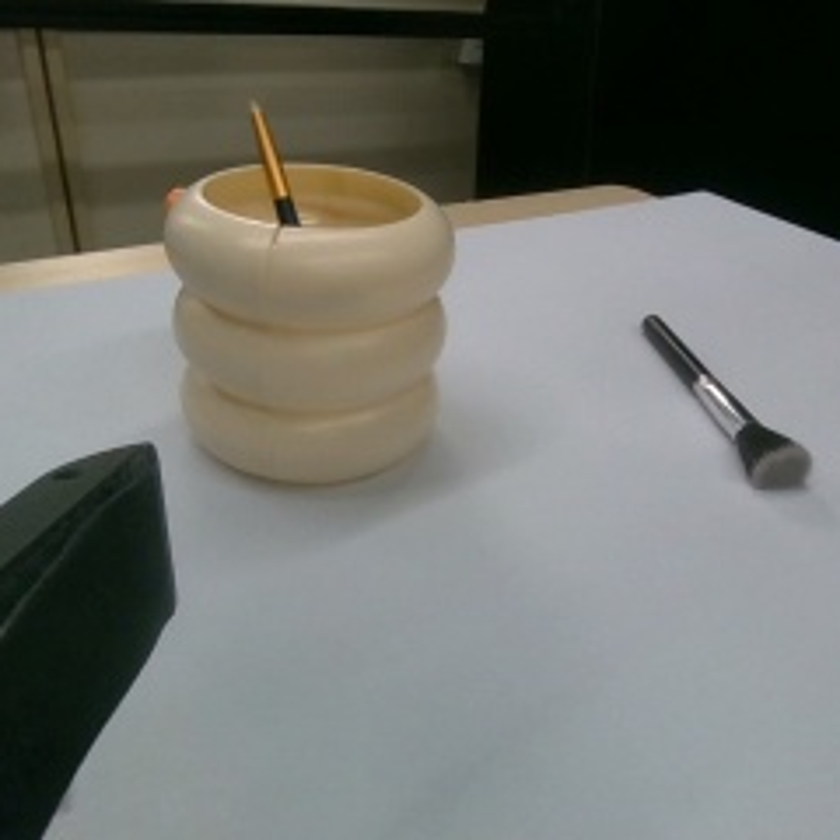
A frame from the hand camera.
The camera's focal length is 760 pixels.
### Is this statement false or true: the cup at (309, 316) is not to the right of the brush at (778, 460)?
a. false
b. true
b

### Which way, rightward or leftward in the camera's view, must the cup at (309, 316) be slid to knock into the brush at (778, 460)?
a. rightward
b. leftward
a

